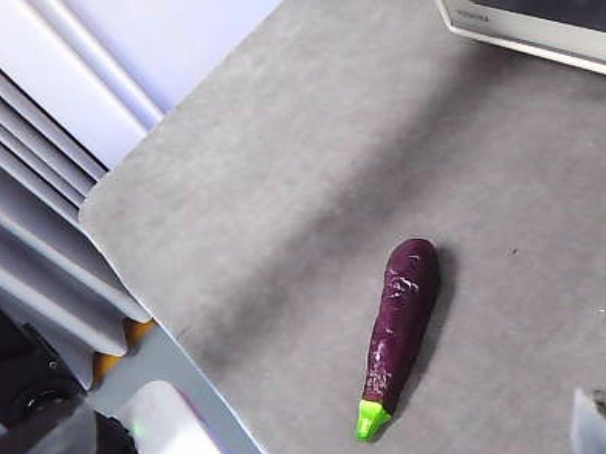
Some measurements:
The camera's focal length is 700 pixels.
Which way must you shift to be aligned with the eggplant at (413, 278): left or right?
right
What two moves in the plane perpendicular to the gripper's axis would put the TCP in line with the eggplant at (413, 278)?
0.055 m right; 0.125 m down
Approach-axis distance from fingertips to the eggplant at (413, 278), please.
0.395 m
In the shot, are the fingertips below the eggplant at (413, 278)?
yes
